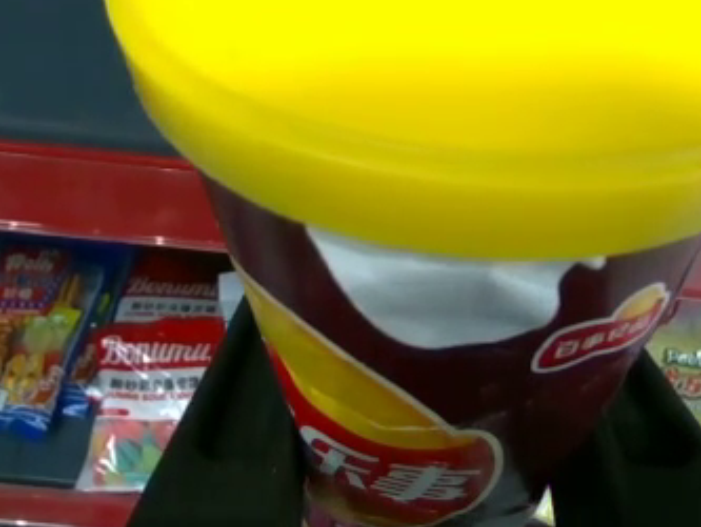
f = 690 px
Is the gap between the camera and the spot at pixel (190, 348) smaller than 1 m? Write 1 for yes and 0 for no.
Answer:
1
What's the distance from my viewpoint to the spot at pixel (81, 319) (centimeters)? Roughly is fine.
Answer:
Approx. 71 cm.
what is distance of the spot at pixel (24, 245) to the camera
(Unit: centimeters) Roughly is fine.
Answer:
Approx. 75 cm.
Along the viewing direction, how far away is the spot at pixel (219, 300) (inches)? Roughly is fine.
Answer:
Approx. 28 in.
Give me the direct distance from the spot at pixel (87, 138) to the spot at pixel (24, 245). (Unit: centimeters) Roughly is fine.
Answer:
Approx. 51 cm.
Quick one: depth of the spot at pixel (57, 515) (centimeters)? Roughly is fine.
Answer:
Approx. 64 cm.
